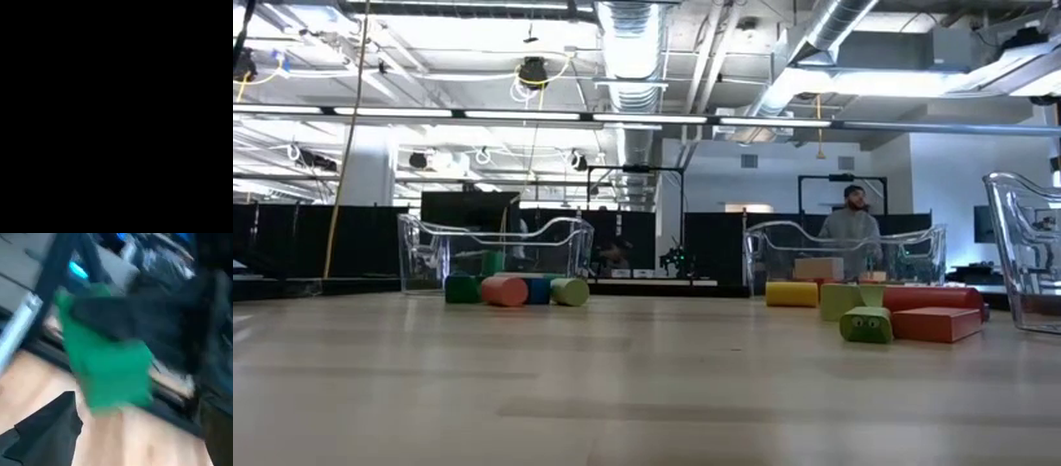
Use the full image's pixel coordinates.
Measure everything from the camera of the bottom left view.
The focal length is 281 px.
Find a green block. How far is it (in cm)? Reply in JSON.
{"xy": [104, 368], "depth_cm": 13.5}
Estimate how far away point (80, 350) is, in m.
0.143
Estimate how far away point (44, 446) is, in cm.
6.9
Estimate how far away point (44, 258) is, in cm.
41.6
